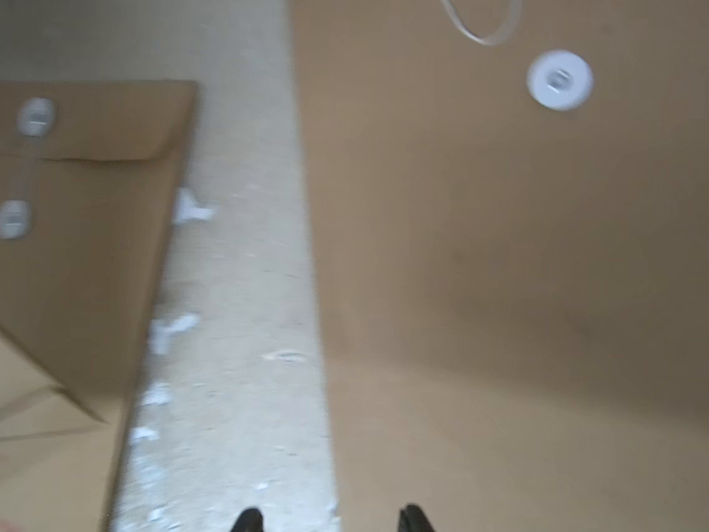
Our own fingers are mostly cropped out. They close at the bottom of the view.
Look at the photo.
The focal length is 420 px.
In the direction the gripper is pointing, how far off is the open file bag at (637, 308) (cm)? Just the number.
8.5
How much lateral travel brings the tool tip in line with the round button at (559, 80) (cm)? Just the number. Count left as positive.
-10.1
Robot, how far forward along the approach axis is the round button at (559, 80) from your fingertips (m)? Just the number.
0.142
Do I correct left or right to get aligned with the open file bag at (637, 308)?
right
